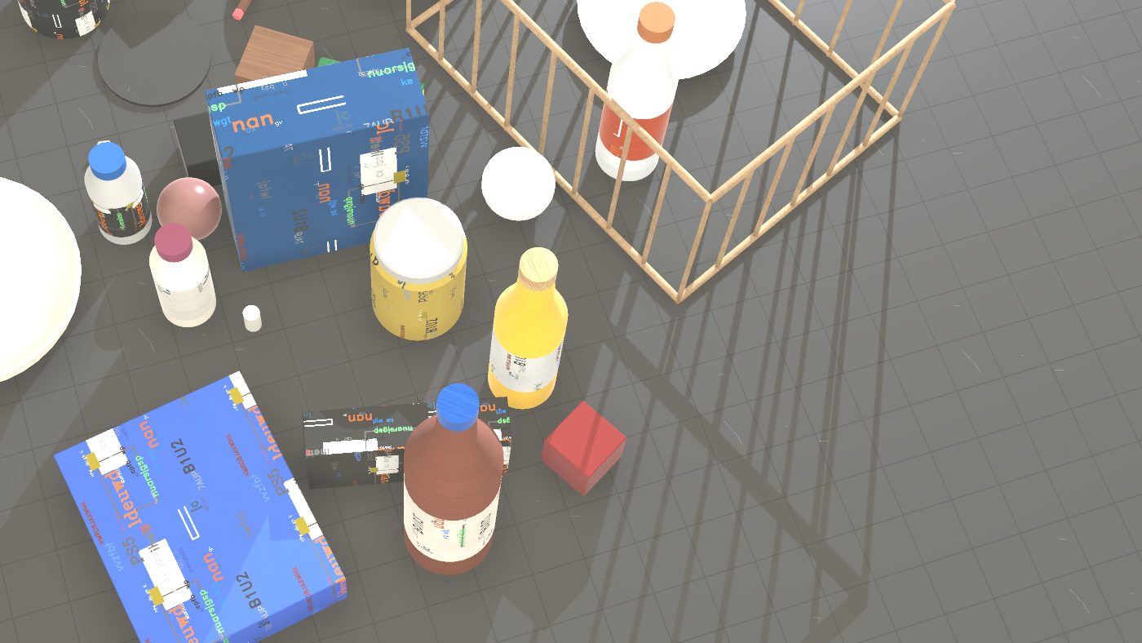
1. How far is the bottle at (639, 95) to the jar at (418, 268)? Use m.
0.25 m
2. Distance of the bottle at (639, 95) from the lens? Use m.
1.61 m
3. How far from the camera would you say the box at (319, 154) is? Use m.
1.53 m
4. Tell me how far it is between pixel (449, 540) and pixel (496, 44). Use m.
0.53 m
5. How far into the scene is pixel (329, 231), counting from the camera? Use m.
1.66 m
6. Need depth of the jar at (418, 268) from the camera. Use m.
1.55 m
